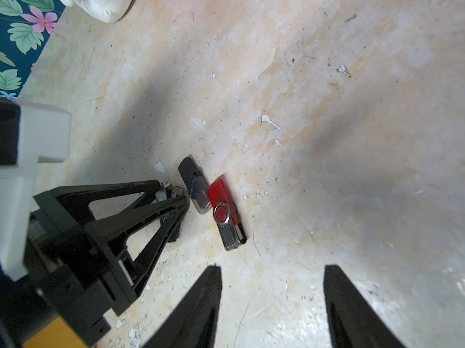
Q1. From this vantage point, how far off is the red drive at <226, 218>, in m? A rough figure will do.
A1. around 0.17 m

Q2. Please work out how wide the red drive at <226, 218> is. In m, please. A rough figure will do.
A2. around 0.02 m

